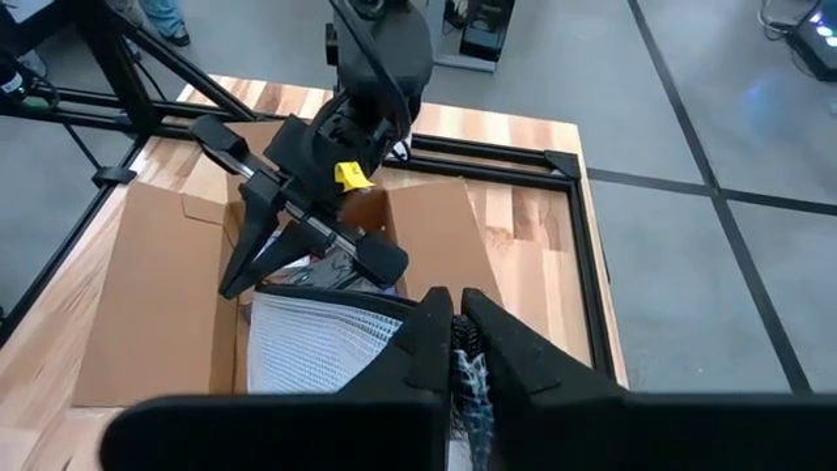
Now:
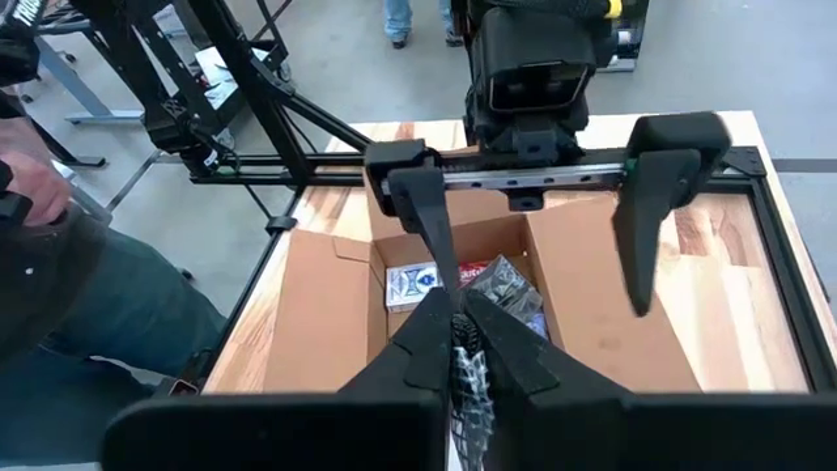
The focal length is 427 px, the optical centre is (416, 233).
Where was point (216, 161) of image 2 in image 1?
[21, 89]
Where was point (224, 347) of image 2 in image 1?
[27, 313]
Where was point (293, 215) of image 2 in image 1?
[131, 167]
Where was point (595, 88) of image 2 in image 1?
[459, 84]
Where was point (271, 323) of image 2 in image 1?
[97, 286]
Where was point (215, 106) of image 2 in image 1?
[17, 19]
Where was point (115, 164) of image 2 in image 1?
out of view
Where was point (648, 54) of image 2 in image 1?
[506, 60]
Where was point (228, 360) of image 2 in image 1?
[33, 327]
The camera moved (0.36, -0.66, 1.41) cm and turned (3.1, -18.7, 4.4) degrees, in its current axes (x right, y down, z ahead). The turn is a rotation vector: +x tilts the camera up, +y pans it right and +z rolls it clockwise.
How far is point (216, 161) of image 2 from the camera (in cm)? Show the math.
Match in image 1: (21, 89)
Lens distortion: small
Without the rotation = (21, 89) rotated by (-3.1, 18.7, -4.4) degrees = (222, 159)
Shift in x = 222 - 216 = 6 px, too small to triangulate
Depth by eye ≈ 90.6 cm
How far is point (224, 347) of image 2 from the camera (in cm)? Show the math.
Match in image 1: (27, 313)
Lens distortion: small
Without the rotation = (27, 313) rotated by (-3.1, 18.7, -4.4) degrees = (233, 339)
Shift in x = 233 - 224 = 9 px, too small to triangulate
Depth by eye ≈ 63.5 cm
